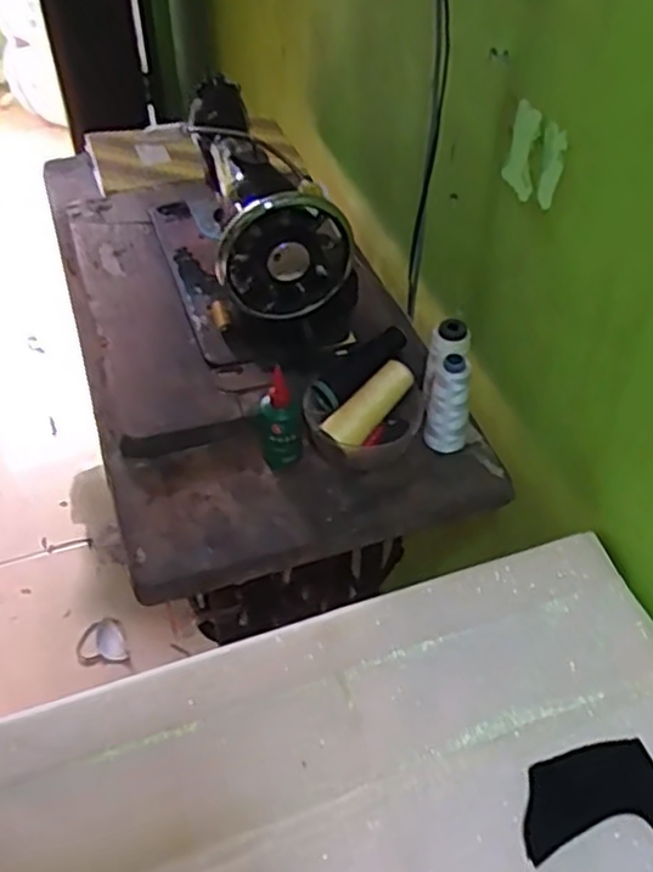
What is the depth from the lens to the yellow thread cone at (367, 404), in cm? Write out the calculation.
Edges: (334, 440), (408, 367)
Actual size across the view ≈ 10.7 cm
Size in the image = √((408 - 334)² + (440 - 367)²) = 104 px
Focal length ≈ 810 px
Distance from the camera = focal length × actual size / size in the image = 810 × 10.7 / 104 = 83.3 cm
